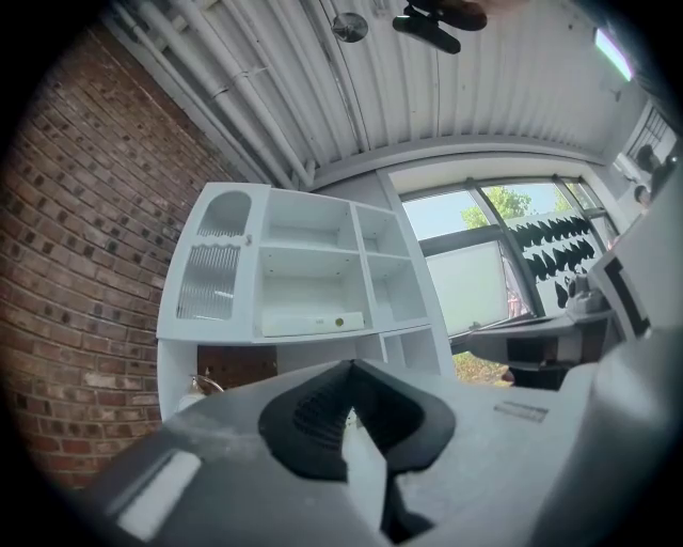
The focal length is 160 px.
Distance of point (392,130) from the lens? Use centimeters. 118.9
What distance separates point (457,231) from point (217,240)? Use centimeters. 171.0
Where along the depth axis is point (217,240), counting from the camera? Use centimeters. 44.7
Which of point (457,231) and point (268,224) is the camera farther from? point (457,231)
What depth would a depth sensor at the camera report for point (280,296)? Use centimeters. 69.9
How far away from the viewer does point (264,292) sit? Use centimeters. 67.6
